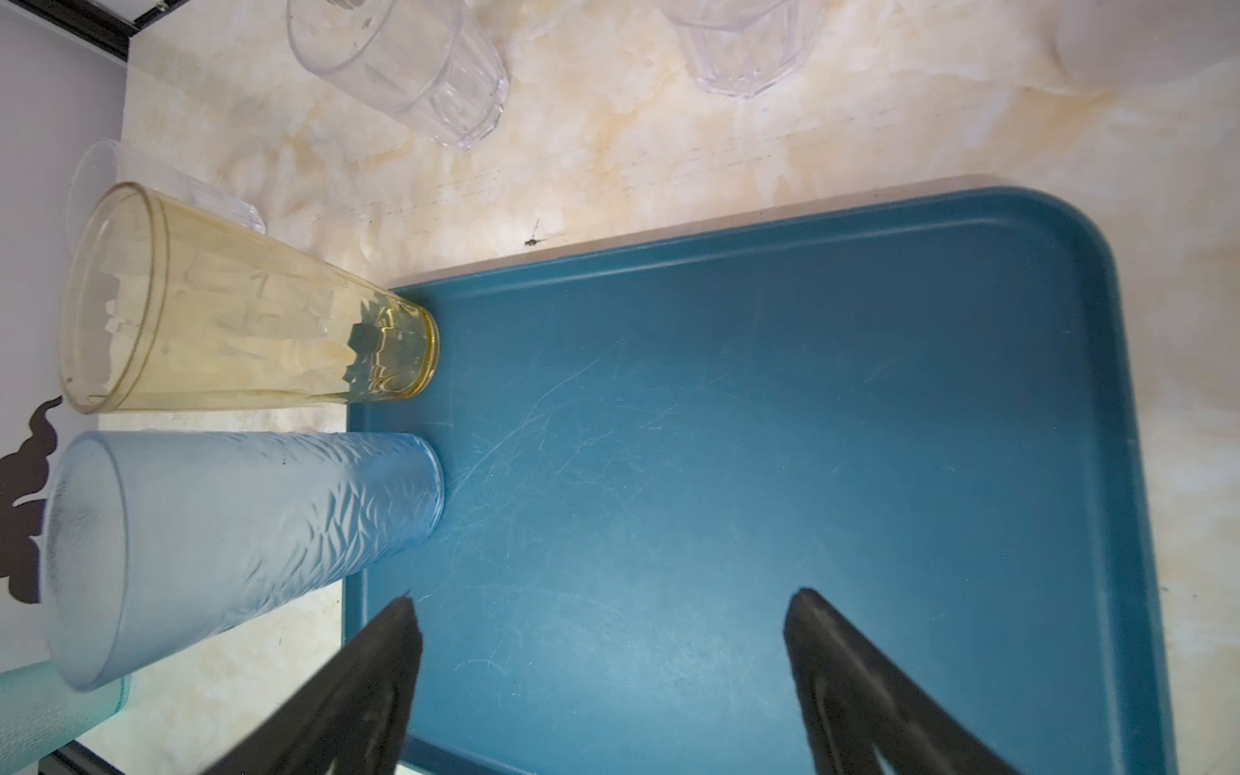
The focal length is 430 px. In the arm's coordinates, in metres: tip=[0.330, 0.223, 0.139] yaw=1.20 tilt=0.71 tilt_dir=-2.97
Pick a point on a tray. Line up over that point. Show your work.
Tray: at (721, 421)
Where the gripper would land: (713, 521)
Offset right in the picture ≈ 0.005 m
Offset up in the picture ≈ 0.045 m
Picture right, in the arm's axes = (cos(yaw), sin(yaw)) = (cos(1.20), sin(1.20)) = (0.362, 0.932)
Picture up, in the arm's axes = (-sin(yaw), cos(yaw)) = (-0.932, 0.362)
Move = offset right × picture right + offset up × picture up = 0.005 × (0.362, 0.932) + 0.045 × (-0.932, 0.362) = (-0.040, 0.021) m
Target = tip + move = (0.330, 0.223) + (-0.040, 0.021) = (0.290, 0.244) m
Length of the move = √((-0.040)² + 0.021²) = 0.045 m
Already lined up (within 0.02 m)? 0.045 ≥ 0.02, so no
